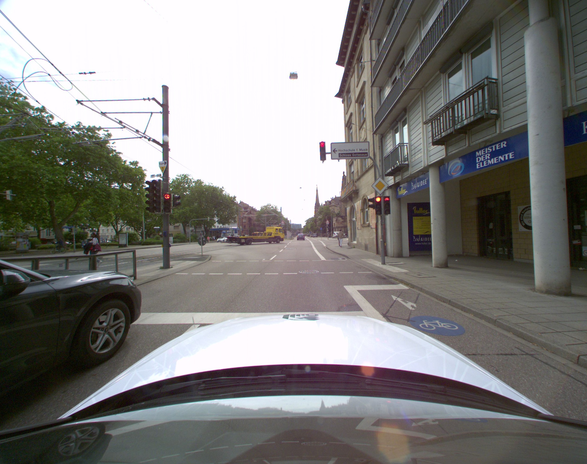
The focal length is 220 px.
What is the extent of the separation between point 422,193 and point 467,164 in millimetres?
5386

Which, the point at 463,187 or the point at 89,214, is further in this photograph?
the point at 89,214

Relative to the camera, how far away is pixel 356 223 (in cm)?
1854

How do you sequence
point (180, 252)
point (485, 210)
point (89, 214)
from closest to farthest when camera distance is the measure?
point (485, 210)
point (180, 252)
point (89, 214)

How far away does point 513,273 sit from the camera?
6.70 metres

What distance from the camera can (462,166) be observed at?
7163 mm

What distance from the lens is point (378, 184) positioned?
10054 mm

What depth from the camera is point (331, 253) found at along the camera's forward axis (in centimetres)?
1638

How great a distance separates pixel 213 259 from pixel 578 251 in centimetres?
1567

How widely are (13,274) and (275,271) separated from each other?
706 cm

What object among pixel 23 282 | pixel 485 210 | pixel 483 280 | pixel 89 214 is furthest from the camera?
pixel 89 214

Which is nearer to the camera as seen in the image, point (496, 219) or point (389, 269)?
point (389, 269)

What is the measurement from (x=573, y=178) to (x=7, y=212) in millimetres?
53452

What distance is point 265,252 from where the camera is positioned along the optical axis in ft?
60.2

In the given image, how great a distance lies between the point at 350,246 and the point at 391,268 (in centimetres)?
1213

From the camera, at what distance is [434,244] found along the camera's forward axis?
848 centimetres

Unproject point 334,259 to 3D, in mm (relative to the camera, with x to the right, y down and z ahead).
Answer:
(2071, 1599, 12479)

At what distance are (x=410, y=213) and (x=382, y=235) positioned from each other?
1.91 m

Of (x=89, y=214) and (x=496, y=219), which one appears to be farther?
(x=89, y=214)

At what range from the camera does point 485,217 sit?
1100 centimetres

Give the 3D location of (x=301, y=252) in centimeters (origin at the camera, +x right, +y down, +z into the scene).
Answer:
(32, 178, 1853)

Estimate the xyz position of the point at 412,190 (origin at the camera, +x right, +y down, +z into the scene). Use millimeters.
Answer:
(5376, -1863, 10272)

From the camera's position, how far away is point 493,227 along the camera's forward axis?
431 inches
